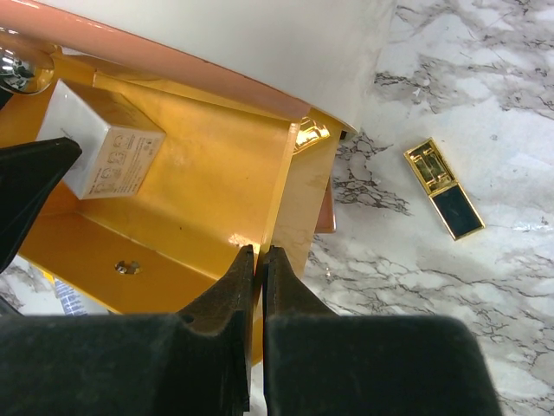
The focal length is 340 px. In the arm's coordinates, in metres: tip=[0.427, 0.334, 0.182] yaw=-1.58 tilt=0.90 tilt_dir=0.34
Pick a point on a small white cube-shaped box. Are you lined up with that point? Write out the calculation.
Small white cube-shaped box: at (119, 140)
Spot straight below the gripper: (302, 241)
Offset right in the picture ≈ -0.112 m
Offset up in the picture ≈ 0.062 m
Picture right, in the arm's axes = (cos(yaw), sin(yaw)) = (cos(-1.58), sin(-1.58)) = (-0.009, -1.000)
Picture up, in the arm's axes = (-sin(yaw), cos(yaw)) = (1.000, -0.009)
Move = offset right × picture right + offset up × picture up = -0.112 × (-0.009, -1.000) + 0.062 × (1.000, -0.009) = (0.063, 0.111) m
Target = tip + move = (0.427, 0.334) + (0.063, 0.111) = (0.490, 0.445) m
Length of the move = √(0.063² + 0.111²) = 0.128 m
Lined up (within 0.02 m)? 0.128 ≥ 0.02, so no
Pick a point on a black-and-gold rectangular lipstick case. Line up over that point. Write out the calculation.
Black-and-gold rectangular lipstick case: at (447, 195)
Spot straight below the gripper: (302, 241)
Offset right in the picture ≈ 0.076 m
Offset up in the picture ≈ 0.024 m
Picture right, in the arm's axes = (cos(yaw), sin(yaw)) = (cos(-1.58), sin(-1.58)) = (-0.009, -1.000)
Picture up, in the arm's axes = (-sin(yaw), cos(yaw)) = (1.000, -0.009)
Move = offset right × picture right + offset up × picture up = 0.076 × (-0.009, -1.000) + 0.024 × (1.000, -0.009) = (0.023, -0.076) m
Target = tip + move = (0.427, 0.334) + (0.023, -0.076) = (0.450, 0.258) m
Length of the move = √(0.023² + (-0.076)²) = 0.079 m
Already lined up (within 0.02 m)? 0.079 ≥ 0.02, so no
